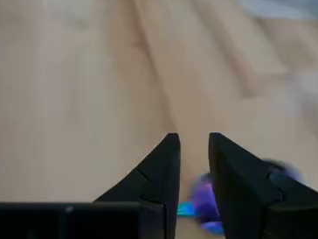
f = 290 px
1. Determine the vertical component, in the gripper camera image, of the purple bowl near [205, 196]'s offset from the gripper's pointing line. (Unit: cm) Leave out the unit. Count up as positive.
-6.2
2. Figure out whether the purple bowl near [205, 196] lies left or right of the hand.
right
